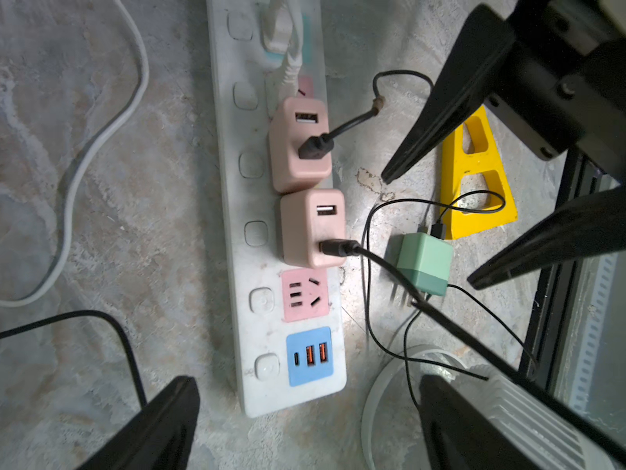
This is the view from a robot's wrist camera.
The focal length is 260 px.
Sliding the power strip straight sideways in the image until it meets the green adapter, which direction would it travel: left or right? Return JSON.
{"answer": "right"}
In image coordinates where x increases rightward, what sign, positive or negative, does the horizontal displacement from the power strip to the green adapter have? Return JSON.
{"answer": "positive"}
